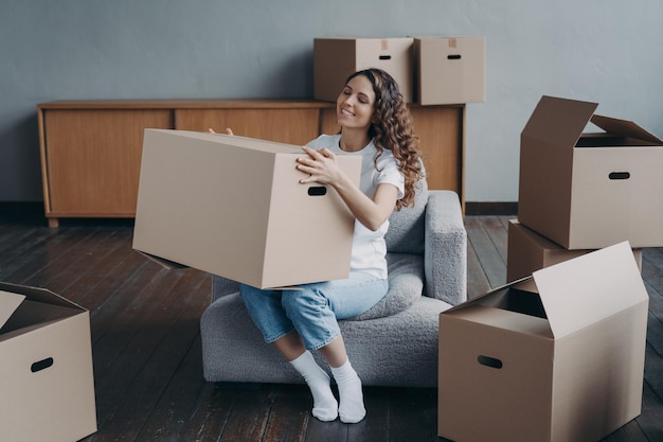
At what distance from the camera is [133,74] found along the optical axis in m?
5.01

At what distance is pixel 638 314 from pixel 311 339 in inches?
33.7

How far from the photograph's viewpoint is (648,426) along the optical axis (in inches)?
91.7

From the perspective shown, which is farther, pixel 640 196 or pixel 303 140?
pixel 303 140

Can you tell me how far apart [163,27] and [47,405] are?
3.21 m

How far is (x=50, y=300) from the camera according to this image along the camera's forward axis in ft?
7.52

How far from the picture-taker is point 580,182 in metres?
2.52

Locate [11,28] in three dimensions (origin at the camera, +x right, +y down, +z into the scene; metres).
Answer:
(-1.82, -1.10, 4.98)

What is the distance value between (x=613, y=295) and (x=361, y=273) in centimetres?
69

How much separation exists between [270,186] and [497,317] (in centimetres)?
65

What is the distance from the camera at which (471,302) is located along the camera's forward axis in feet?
7.18

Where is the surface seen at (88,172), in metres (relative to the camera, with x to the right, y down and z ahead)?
(-1.33, -0.27, 4.80)

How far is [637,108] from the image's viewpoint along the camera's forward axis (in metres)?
4.95

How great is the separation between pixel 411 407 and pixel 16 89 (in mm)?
3509

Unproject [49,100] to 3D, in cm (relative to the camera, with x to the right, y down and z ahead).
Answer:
(-163, -70, 505)

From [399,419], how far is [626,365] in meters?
0.62

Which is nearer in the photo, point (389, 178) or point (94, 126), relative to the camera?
point (389, 178)

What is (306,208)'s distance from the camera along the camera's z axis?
2.10 metres

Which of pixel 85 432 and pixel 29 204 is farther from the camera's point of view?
pixel 29 204

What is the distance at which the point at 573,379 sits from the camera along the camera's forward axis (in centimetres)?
205

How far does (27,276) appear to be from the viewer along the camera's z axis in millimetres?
3896
